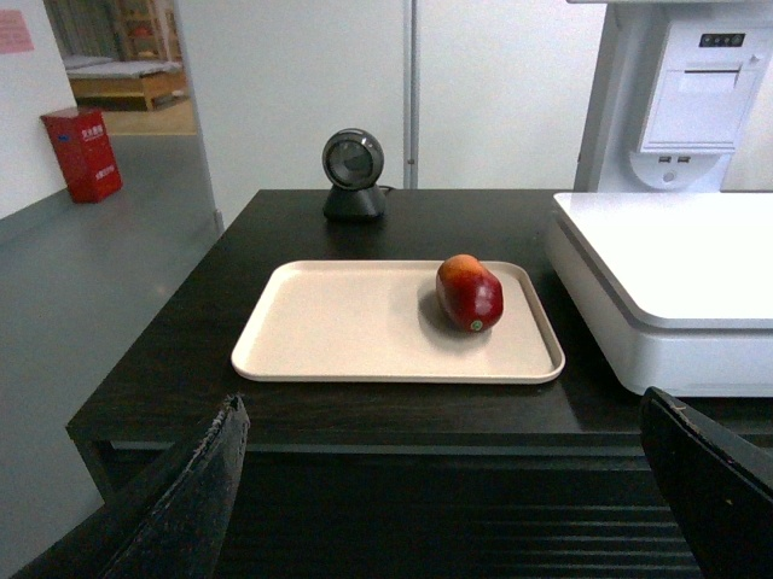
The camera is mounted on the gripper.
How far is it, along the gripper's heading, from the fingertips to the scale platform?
8.7 inches.
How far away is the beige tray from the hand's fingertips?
16.6 inches.
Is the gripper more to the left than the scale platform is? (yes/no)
Yes.
